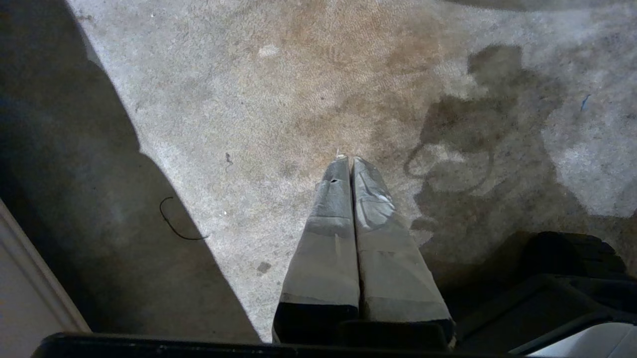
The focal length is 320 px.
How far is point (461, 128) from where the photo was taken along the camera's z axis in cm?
48.1

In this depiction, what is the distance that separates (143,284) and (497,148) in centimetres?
62.7

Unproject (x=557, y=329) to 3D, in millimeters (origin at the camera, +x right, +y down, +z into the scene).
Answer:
(201, 122, 269)

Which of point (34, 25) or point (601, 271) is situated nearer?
point (601, 271)

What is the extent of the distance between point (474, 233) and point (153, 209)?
52.5cm

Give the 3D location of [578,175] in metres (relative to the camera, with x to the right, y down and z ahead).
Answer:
(0.391, -0.014, 0.482)

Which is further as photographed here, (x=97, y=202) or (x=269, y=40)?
(x=97, y=202)

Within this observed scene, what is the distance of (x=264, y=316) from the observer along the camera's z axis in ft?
1.85

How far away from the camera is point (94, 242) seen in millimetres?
548

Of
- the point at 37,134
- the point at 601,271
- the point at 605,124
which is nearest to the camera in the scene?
the point at 601,271

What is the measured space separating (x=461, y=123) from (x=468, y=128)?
0.01 metres

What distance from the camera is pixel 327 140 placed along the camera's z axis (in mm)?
493

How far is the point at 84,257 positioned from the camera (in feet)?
1.82

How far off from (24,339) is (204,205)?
0.844ft

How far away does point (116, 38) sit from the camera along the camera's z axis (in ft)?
1.54

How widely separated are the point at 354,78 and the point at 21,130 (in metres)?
0.53

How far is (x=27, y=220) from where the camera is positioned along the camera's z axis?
0.55 m

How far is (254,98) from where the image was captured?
480 millimetres

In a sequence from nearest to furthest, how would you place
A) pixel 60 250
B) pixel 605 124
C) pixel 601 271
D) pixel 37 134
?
pixel 601 271
pixel 605 124
pixel 37 134
pixel 60 250

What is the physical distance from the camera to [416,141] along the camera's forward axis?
49.2 cm

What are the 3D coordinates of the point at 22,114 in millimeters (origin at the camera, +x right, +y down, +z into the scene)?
(-469, -110, 504)

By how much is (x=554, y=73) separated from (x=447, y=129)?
0.16 meters
